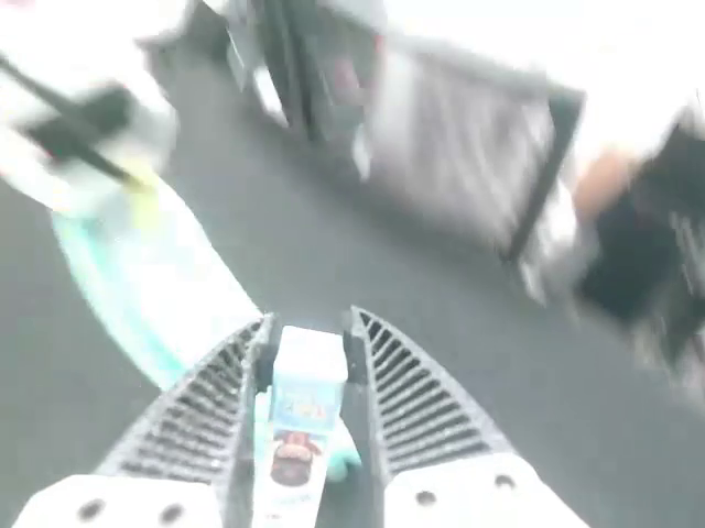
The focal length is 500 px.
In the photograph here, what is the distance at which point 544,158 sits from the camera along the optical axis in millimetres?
529

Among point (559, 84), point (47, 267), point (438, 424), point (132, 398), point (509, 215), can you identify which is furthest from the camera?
point (509, 215)

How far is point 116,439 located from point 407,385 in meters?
0.27

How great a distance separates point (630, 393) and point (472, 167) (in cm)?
28.9

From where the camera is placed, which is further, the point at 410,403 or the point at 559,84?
the point at 559,84

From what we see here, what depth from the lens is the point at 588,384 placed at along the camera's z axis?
1.397 feet

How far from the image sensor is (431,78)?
0.56m

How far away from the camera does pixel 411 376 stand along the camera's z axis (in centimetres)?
10.5

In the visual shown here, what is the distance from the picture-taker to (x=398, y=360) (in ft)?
0.36

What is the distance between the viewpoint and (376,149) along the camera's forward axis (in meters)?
0.66

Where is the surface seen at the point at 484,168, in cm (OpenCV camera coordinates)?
(16.0, -10.2, 58.1)

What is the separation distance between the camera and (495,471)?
7.8 centimetres

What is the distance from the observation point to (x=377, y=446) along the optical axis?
3.47 inches

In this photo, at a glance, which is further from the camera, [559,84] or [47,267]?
[559,84]

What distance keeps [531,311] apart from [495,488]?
0.43m

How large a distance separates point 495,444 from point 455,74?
51.5 centimetres

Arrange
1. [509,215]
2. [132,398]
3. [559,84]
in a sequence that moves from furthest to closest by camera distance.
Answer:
[509,215]
[559,84]
[132,398]

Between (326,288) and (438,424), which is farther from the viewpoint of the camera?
(326,288)

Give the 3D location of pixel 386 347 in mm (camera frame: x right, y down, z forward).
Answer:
(9, 21, 116)

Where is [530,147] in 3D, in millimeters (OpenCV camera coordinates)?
(196, -116, 534)

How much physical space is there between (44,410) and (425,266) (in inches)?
13.32

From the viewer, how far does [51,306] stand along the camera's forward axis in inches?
14.64

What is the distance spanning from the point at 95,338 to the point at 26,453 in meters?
0.09
